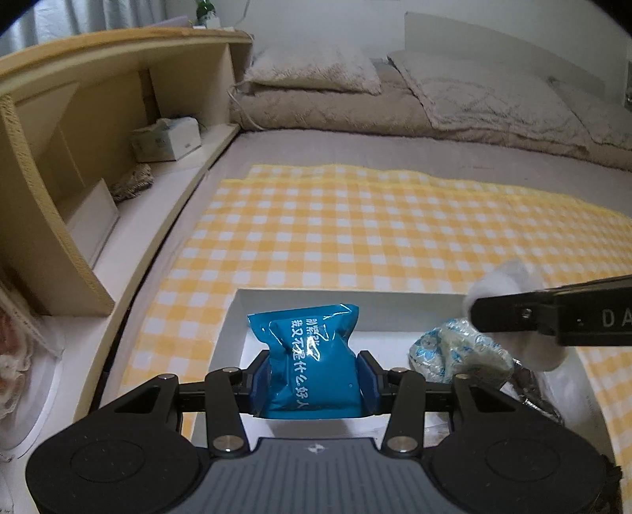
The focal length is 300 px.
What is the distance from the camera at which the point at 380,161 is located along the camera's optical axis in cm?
56.2

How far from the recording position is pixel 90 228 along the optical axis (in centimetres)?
31.3

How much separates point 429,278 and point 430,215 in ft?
0.486

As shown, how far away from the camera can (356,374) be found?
13.2cm

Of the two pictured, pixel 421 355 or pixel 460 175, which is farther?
pixel 460 175

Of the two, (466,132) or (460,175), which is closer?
(460,175)

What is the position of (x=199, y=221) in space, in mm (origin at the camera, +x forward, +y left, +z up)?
(401, 173, 100)

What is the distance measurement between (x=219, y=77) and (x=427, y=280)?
0.739 m

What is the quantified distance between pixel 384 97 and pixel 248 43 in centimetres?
49.4

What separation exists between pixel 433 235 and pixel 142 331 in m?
0.385

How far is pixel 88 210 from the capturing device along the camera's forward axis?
308 mm

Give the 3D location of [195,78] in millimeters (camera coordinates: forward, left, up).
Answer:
(608, 335, 579)

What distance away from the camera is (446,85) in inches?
25.62

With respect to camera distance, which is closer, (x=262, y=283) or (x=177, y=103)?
(x=262, y=283)

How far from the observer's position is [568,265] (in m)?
0.339

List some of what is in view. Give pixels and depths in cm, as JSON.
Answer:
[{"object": "pale blue-white wrapped packet", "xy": [458, 352], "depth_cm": 20.1}, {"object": "shallow white box", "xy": [348, 295], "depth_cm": 24.5}, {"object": "yellow checked cloth", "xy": [395, 237], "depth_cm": 38.3}, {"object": "blue snack packet", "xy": [312, 356], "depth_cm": 13.4}]

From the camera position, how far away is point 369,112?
665mm

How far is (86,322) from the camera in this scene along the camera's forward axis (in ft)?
0.813
